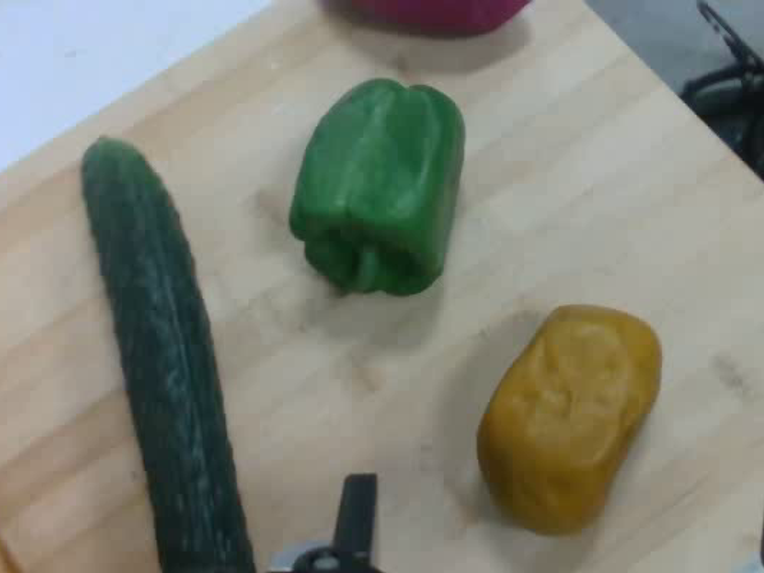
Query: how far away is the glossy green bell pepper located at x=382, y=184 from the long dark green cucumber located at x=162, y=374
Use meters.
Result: 0.121 meters
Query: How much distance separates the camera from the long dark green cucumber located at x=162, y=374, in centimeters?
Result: It's 36.3 centimeters away.
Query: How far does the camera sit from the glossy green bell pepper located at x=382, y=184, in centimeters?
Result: It's 35.0 centimeters away.
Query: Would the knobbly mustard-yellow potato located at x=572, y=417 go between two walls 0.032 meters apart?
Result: nope
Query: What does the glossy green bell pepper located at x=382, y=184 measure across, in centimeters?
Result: roughly 7.0 centimeters
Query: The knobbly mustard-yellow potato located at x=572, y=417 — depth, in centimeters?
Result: It's roughly 32.7 centimeters from the lens.
